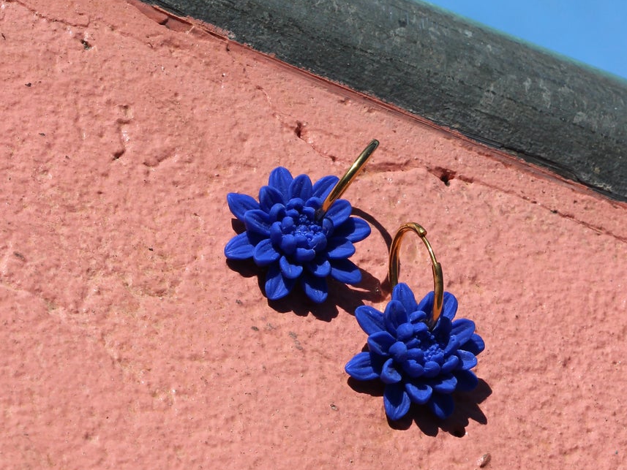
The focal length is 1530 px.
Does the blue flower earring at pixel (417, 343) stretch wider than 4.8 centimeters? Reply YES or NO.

NO.

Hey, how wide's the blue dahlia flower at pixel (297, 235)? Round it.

Best guess: 3 centimeters.

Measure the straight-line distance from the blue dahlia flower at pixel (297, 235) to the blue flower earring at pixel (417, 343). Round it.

Just about 3 centimeters.

